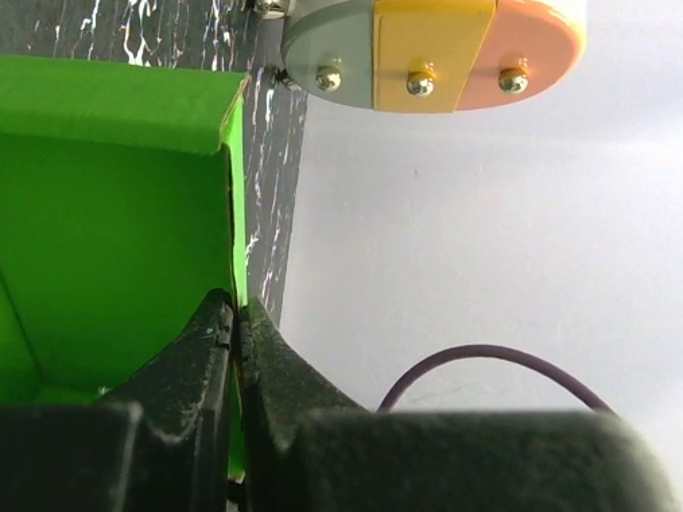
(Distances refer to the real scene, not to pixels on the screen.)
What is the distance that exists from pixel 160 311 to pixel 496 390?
675 millimetres

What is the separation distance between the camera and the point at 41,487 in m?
0.03

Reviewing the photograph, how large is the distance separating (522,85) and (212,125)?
448 millimetres

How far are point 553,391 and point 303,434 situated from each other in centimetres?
79.5

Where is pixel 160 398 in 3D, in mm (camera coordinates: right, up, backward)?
(-25, -20, -80)

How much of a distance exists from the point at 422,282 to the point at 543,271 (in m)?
0.15

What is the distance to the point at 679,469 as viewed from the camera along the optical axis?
0.76 m

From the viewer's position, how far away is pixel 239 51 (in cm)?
42.5

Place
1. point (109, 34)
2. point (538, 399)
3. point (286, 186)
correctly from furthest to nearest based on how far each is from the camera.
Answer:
point (538, 399), point (286, 186), point (109, 34)

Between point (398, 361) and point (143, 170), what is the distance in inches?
26.59

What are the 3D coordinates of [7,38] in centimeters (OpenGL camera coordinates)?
(-10.0, 6.5, -15.9)

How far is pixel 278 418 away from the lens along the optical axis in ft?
0.24

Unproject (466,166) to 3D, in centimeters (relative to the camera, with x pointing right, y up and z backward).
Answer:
(16.4, 12.1, -81.6)

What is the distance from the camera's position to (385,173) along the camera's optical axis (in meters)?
0.82

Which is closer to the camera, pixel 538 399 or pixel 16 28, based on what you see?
pixel 16 28

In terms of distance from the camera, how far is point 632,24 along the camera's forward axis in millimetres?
834

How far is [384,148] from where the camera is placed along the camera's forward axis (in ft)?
2.70

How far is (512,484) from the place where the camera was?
1.30 inches

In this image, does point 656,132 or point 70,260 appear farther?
point 656,132

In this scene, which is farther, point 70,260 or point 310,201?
point 310,201

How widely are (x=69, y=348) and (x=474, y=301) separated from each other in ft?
2.19

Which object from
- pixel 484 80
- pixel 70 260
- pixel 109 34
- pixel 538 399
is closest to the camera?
pixel 70 260

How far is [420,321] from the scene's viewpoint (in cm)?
78.7
